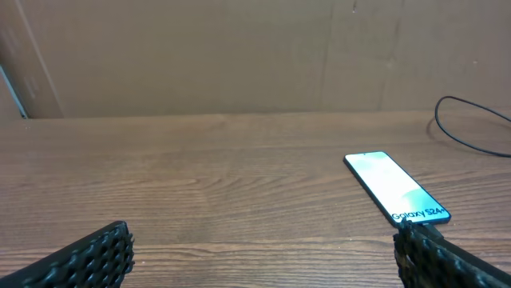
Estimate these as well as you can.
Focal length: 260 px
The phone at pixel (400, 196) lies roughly 32.1cm from the fingertips.
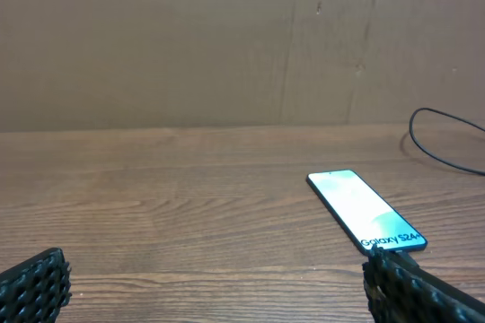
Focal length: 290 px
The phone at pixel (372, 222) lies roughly 31.9cm from the fingertips.
